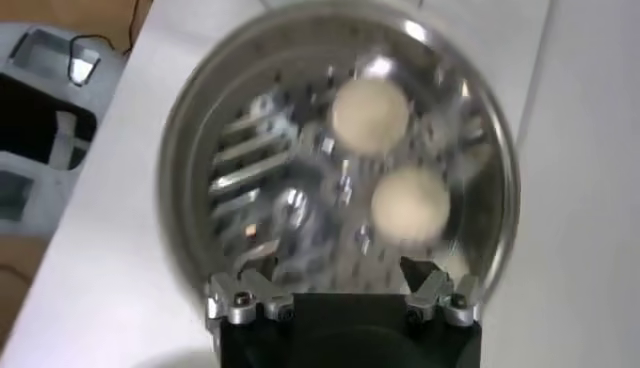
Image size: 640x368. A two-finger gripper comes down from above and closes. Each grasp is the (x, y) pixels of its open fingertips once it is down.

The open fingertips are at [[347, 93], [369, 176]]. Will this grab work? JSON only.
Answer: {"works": false, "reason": "finger_hits_object"}

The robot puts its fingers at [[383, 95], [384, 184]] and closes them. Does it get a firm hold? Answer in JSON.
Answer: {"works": false, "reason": "finger_hits_object"}

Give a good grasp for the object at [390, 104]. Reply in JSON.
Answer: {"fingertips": [[335, 83], [395, 153]]}

